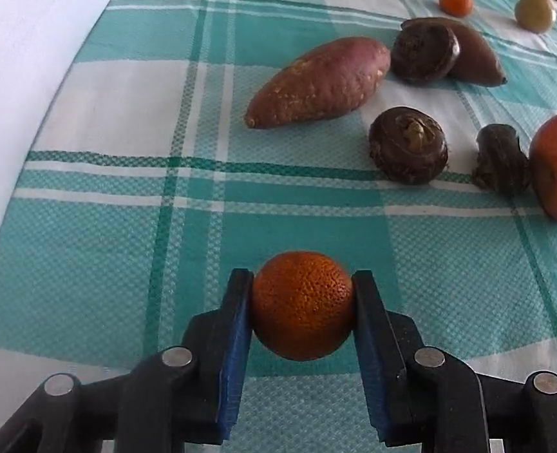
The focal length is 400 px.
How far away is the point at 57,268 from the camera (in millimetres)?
148

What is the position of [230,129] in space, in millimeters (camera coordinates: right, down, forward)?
(-25, -50, 200)

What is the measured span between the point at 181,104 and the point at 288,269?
0.441 ft

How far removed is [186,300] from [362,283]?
0.240 ft

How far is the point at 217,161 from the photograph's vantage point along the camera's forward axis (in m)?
0.188

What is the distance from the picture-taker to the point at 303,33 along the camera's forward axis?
0.260 meters

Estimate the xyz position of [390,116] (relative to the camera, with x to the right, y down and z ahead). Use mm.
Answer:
(58, -56, 193)

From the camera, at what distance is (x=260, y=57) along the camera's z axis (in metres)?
0.237

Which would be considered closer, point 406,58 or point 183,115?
point 183,115

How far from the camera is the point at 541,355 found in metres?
0.148

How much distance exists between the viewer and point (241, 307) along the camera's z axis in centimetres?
10.1

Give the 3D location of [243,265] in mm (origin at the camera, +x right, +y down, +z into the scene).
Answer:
(-14, 16, 161)

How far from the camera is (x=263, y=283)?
0.111m

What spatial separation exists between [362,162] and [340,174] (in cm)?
1.6

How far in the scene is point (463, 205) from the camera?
0.192 m

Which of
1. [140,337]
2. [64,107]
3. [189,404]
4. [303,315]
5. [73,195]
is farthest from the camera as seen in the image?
[64,107]

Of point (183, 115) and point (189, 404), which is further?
point (183, 115)

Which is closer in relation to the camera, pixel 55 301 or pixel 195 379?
pixel 195 379

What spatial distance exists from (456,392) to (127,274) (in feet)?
0.419

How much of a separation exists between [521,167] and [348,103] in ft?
0.328

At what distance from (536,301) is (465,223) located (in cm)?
5.5

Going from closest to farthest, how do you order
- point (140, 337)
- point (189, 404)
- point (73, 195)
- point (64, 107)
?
point (189, 404), point (140, 337), point (73, 195), point (64, 107)

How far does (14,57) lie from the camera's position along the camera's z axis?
0.142 meters
